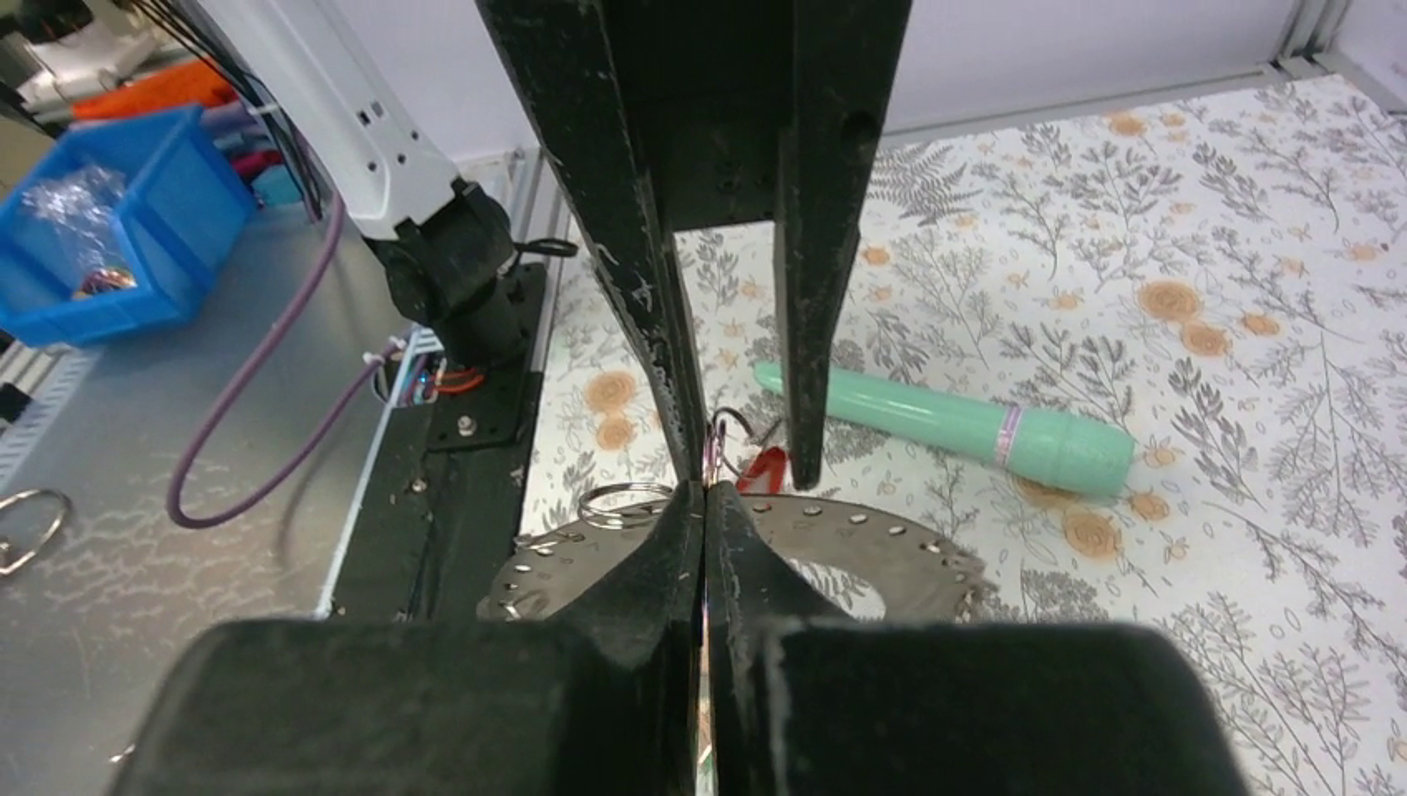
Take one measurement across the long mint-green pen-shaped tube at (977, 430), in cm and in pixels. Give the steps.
Actual size ≈ 3.5 cm
Edges: (970, 457), (985, 401)
Apparent size = √((985 - 970)² + (457 - 401)²) = 58 px
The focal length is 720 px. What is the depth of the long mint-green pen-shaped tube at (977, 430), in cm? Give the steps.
Distance from the camera = focal length × actual size / apparent size = 720 × 3.5 / 58 = 43.4 cm
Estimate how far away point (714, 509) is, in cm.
12.4
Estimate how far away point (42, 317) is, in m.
0.654
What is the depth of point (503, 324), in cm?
55.4
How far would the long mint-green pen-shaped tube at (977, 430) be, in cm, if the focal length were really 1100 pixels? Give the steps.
Distance from the camera = focal length × actual size / apparent size = 1100 × 3.5 / 58 = 66.4 cm
